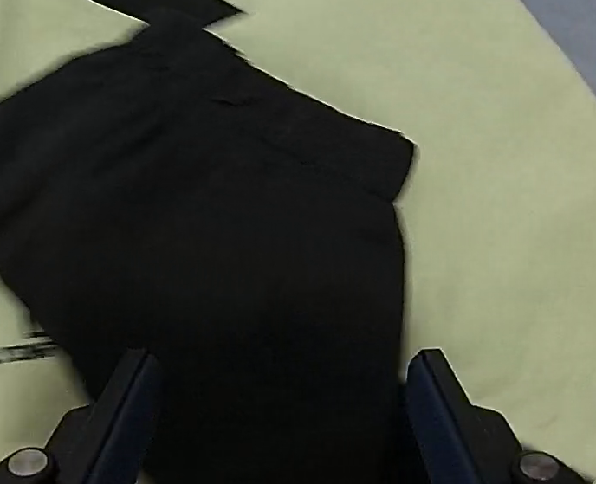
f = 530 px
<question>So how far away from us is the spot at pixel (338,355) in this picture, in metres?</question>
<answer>0.140 m</answer>
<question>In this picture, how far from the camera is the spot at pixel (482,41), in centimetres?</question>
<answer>20.2 cm</answer>
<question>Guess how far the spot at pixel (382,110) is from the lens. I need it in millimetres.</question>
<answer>180 mm</answer>
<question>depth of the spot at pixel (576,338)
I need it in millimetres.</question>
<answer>151 mm</answer>
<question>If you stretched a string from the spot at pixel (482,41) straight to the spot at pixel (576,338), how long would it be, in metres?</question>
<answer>0.125 m</answer>
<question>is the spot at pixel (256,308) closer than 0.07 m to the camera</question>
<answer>nope</answer>
